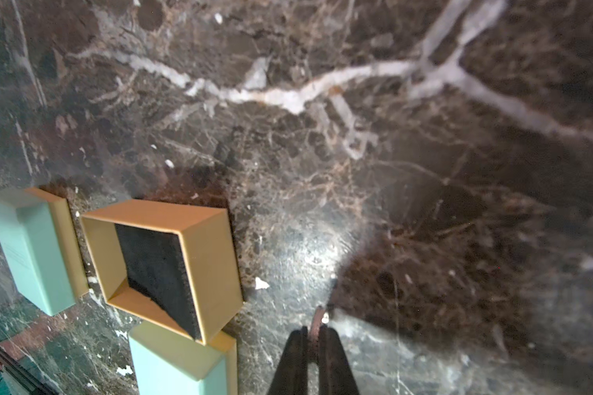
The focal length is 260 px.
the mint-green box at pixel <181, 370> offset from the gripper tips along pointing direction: 12 millimetres
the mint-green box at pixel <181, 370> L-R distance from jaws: 60 millimetres to the left
